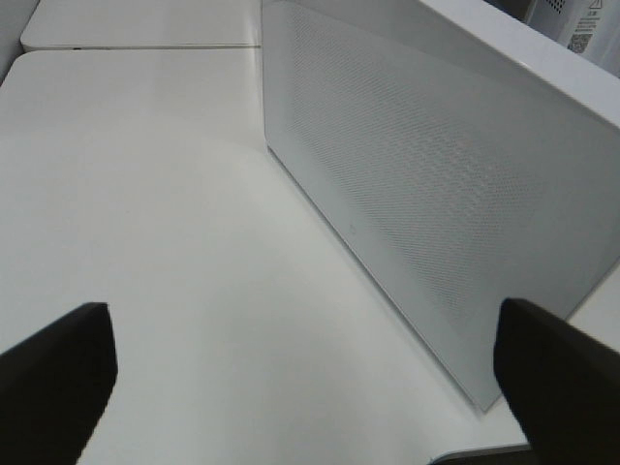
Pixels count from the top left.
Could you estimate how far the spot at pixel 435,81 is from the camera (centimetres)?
I'd say 27.4 cm.

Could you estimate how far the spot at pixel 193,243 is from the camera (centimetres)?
I'd say 45.2 cm.

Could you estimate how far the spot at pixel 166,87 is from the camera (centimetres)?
I'd say 62.1 cm.

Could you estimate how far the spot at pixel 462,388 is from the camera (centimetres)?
I'd say 36.8 cm.

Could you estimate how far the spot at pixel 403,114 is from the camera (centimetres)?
I'd say 30.9 cm.

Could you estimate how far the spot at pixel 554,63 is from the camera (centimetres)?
I'd say 22.5 cm.

